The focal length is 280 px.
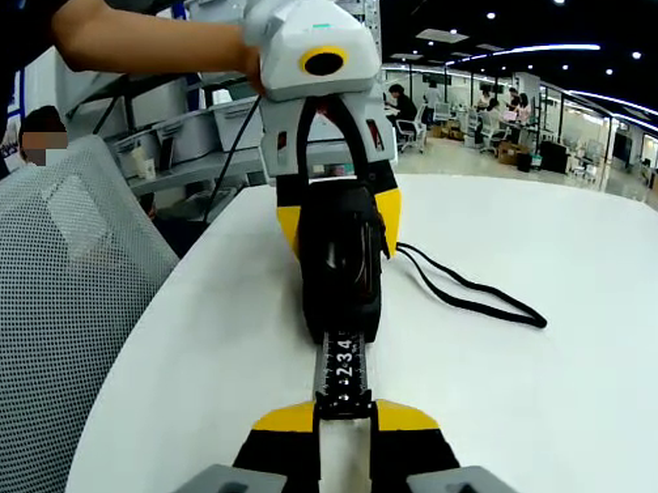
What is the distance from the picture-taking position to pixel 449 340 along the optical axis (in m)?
0.156

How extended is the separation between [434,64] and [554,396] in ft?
22.025

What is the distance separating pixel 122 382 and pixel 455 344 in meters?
0.232

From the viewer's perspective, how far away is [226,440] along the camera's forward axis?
110 mm

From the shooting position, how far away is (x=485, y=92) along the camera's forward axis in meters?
4.568

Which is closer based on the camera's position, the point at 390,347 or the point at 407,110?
the point at 390,347

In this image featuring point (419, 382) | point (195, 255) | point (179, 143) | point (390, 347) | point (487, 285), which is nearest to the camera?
point (419, 382)

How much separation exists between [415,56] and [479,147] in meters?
2.619

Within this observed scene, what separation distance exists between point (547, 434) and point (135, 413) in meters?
0.241

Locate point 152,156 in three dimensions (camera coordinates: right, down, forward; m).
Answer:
(-0.893, -0.474, 1.143)

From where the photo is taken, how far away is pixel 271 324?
185mm

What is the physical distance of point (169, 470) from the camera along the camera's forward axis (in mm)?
90

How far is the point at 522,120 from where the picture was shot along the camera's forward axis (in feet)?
12.217

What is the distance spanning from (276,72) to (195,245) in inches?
9.26

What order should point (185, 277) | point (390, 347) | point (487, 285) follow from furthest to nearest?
point (185, 277) > point (487, 285) > point (390, 347)

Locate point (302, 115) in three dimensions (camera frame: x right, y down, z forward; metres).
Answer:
(-0.020, -0.095, 0.184)

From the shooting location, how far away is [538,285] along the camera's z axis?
189 mm

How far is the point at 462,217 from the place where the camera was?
0.310 m

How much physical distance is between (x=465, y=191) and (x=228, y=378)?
16.05 inches

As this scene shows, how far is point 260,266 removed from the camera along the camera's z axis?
25.3cm

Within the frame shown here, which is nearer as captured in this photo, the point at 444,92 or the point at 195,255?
the point at 195,255

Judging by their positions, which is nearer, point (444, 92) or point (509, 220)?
point (509, 220)

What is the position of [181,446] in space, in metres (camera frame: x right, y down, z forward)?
(-0.083, 0.104, 0.104)
